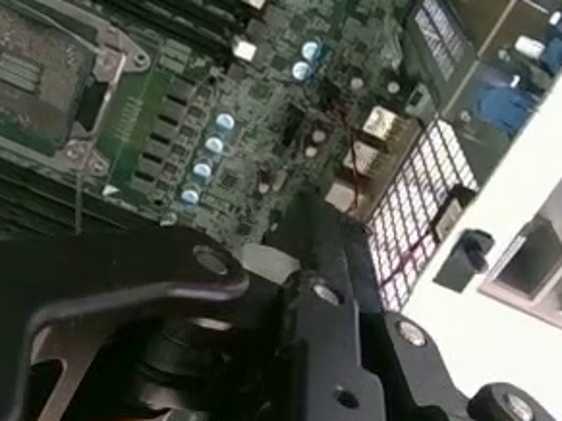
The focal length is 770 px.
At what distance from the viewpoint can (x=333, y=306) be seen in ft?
0.394

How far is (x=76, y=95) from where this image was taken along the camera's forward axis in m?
0.347

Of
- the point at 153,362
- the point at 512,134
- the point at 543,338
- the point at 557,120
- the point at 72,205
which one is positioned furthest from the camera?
the point at 543,338

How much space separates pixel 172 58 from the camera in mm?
340

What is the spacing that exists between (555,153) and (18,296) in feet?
0.491

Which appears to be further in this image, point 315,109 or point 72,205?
point 72,205

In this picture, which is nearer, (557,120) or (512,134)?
(557,120)

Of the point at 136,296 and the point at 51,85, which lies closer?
the point at 136,296

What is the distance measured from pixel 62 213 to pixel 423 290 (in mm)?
219

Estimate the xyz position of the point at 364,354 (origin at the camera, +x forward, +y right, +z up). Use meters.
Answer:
(0.122, 0.013, -0.023)

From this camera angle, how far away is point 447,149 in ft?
0.908

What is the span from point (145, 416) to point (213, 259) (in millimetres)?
25

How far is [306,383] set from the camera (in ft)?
0.298

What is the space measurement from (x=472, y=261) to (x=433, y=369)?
0.099m

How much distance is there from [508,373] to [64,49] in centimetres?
29.8

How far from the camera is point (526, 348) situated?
43.1cm

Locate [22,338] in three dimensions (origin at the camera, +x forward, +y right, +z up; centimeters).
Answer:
(7.9, -2.7, -1.4)

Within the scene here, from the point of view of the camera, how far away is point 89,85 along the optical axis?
1.130 ft

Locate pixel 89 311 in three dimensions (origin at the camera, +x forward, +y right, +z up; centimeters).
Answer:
(9.1, -2.3, -1.2)

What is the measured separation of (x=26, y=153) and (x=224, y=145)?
0.308ft

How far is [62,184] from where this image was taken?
0.368 metres

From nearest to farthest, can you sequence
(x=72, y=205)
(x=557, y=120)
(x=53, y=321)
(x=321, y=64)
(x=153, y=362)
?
(x=53, y=321), (x=153, y=362), (x=557, y=120), (x=321, y=64), (x=72, y=205)

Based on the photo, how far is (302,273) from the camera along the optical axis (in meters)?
0.124
